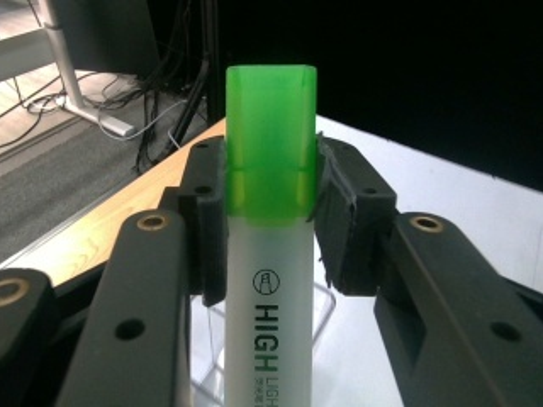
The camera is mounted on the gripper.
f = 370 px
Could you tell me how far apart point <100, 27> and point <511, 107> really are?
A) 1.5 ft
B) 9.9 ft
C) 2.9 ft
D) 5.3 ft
D
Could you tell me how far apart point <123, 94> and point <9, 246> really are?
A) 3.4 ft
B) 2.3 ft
A
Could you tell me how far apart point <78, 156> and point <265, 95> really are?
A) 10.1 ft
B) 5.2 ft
B
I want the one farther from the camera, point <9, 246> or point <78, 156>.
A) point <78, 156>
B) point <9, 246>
A
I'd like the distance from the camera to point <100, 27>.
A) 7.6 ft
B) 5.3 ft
B
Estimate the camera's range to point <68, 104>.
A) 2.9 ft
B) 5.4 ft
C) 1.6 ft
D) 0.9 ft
B
